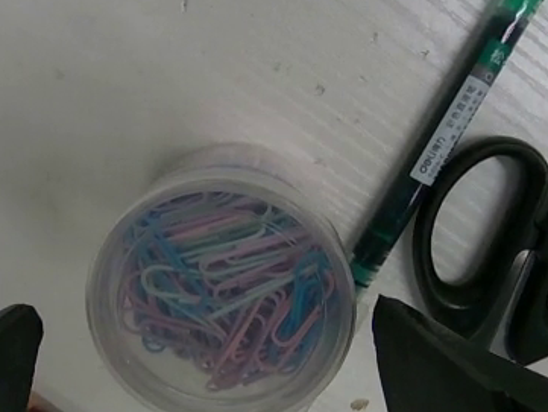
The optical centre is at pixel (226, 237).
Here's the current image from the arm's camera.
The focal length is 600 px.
<question>In inches, what are the coordinates of the scissors in a camera-aligned frame (x right, y down, z forward) whose origin is the gripper's fingertip point?</question>
<answer>3.4, -0.1, 1.0</answer>
